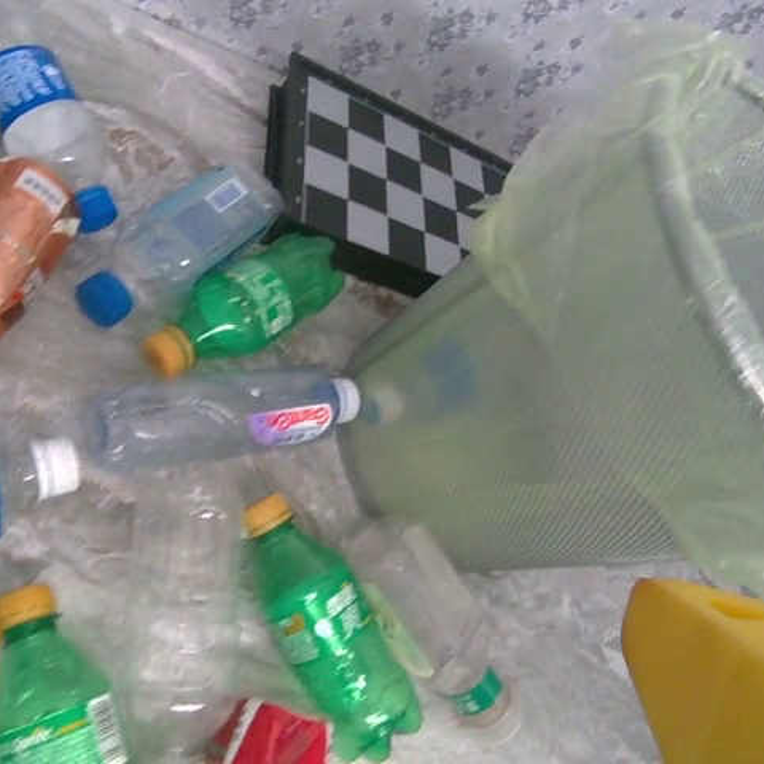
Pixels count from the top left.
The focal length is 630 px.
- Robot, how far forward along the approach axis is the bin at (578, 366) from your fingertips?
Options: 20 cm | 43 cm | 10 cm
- 20 cm
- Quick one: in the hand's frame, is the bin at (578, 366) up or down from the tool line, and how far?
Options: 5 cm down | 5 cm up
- 5 cm down
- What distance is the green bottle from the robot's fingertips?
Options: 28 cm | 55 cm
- 28 cm
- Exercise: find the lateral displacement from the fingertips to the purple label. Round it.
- 1 cm left.
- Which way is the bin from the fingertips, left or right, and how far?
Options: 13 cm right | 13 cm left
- 13 cm right
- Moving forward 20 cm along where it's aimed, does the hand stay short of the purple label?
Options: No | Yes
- Yes
